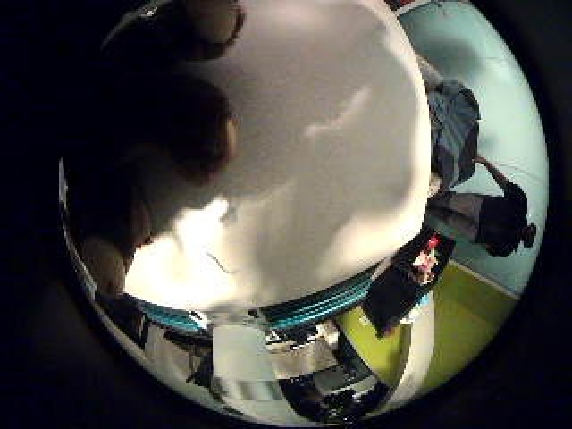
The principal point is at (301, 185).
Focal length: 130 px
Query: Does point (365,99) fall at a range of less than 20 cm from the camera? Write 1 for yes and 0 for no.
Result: 1
